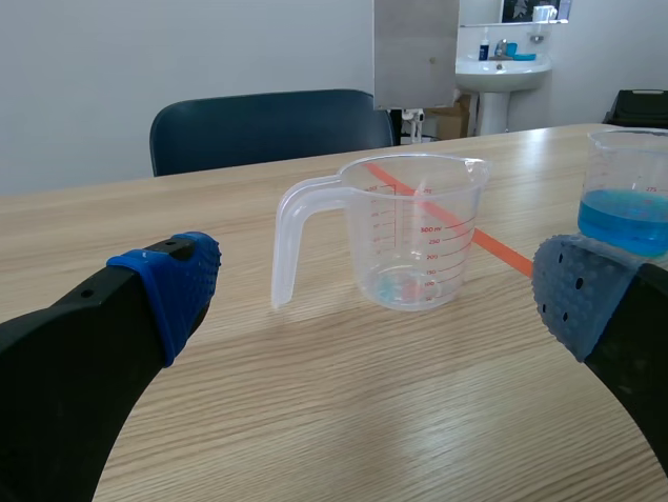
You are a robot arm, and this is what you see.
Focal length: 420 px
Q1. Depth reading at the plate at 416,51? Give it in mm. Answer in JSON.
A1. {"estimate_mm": 223}

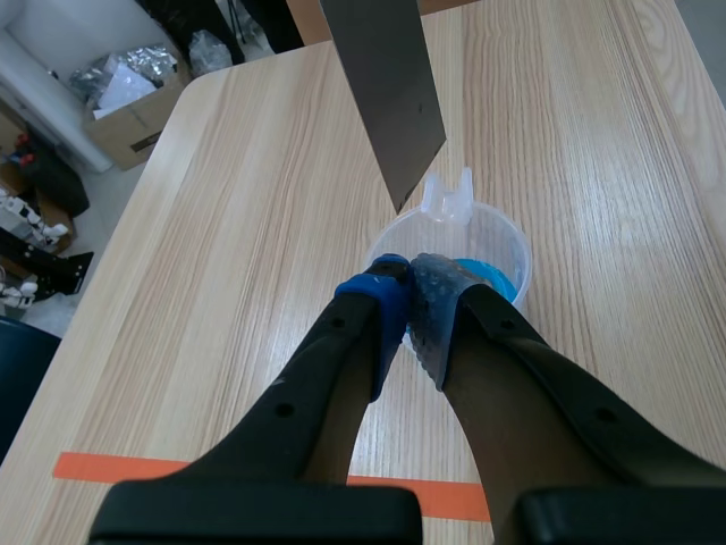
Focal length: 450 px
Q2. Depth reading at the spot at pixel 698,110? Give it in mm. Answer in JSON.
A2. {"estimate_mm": 349}

